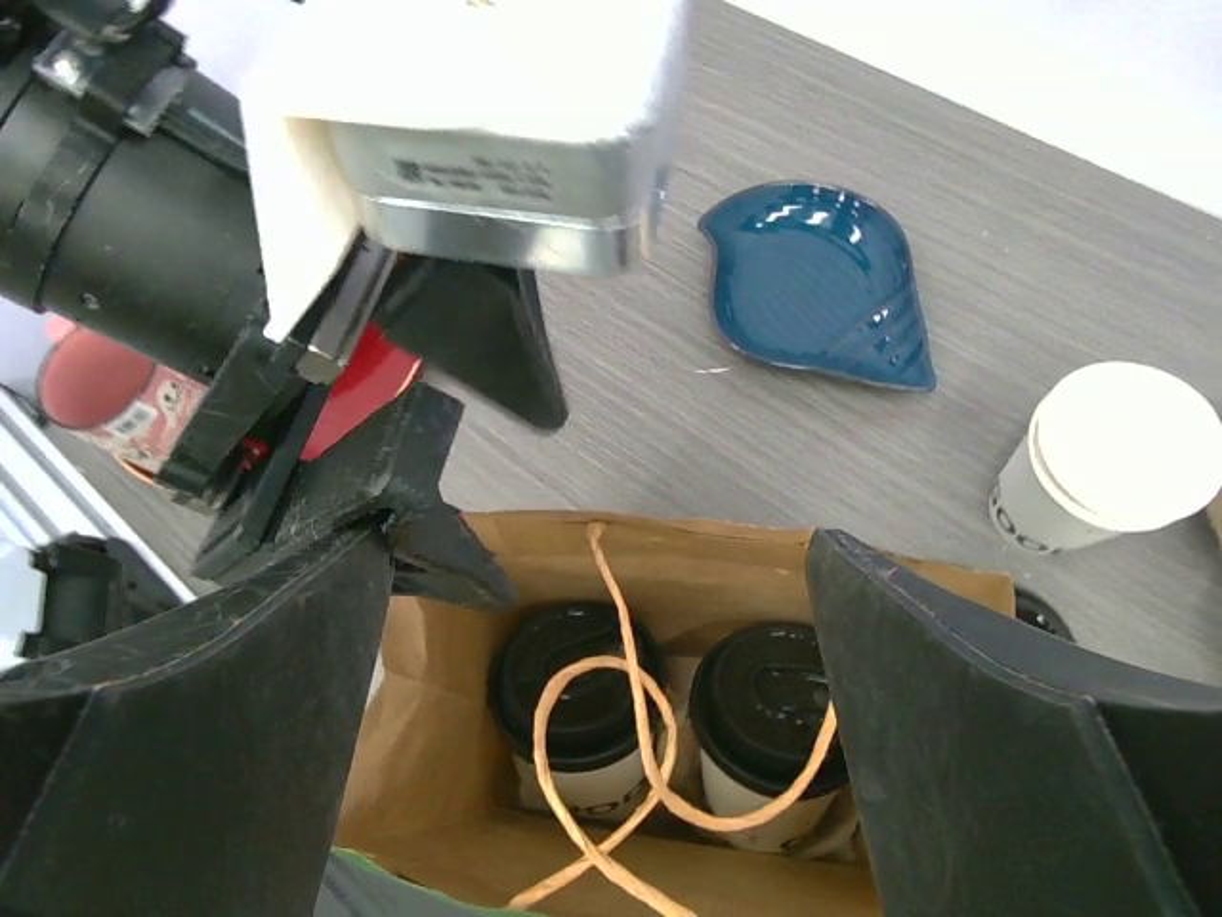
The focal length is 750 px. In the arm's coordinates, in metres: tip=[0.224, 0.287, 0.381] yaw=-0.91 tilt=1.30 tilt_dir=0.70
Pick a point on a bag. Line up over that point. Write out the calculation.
Bag: pixel (430, 812)
Where the gripper would land: (681, 705)
Offset right in the image ~ -0.102 m
Offset up in the image ~ -0.053 m
Image right, in the arm's axes = (cos(yaw), sin(yaw)) = (cos(-0.91), sin(-0.91)) = (0.614, -0.790)
Image up, in the arm's axes = (-sin(yaw), cos(yaw)) = (0.790, 0.614)
Move = offset right * image right + offset up * image up = -0.102 * (0.614, -0.790) + (-0.053) * (0.790, 0.614) = (-0.104, 0.048) m
New position = tip + move = (0.224, 0.287) + (-0.104, 0.048) = (0.120, 0.335) m
Distance to move = sqrt((-0.104)**2 + 0.048**2) = 0.115 m
Lined up already (within 0.02 m)? 0.115 >= 0.02, so no
